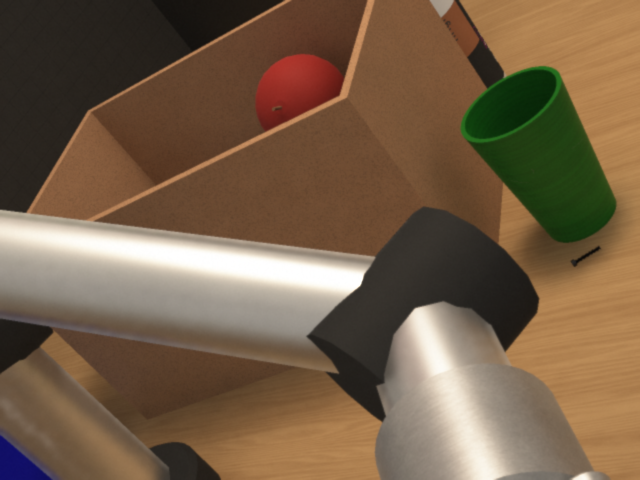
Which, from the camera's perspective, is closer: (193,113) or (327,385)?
(327,385)

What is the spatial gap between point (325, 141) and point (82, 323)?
0.20 meters

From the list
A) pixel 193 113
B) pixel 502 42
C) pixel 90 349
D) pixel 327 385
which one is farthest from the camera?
pixel 502 42

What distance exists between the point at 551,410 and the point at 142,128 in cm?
58.4

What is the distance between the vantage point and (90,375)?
0.93 m

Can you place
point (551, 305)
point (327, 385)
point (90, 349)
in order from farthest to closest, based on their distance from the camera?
point (90, 349) → point (327, 385) → point (551, 305)

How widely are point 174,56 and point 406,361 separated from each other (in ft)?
3.12

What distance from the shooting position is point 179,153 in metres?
0.89

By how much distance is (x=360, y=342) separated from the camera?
42.1cm

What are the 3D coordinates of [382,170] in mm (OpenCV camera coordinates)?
(37, -41, 626)

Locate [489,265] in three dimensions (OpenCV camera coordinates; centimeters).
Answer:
(6.9, 1.0, 43.2)

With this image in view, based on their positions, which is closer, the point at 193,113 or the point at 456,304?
the point at 456,304

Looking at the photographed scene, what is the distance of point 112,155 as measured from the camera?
886 mm

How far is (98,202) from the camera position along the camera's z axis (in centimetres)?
85.1

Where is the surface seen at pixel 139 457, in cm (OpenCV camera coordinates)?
(-11.2, 13.5, 66.2)

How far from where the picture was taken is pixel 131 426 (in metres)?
0.83

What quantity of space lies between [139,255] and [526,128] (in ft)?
0.82

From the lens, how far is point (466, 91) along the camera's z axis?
30.24 inches

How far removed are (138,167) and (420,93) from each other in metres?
0.31

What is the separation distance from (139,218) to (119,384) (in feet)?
0.56

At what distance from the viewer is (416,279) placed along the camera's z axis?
1.413 feet

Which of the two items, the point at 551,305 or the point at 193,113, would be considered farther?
the point at 193,113

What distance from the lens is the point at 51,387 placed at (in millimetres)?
622
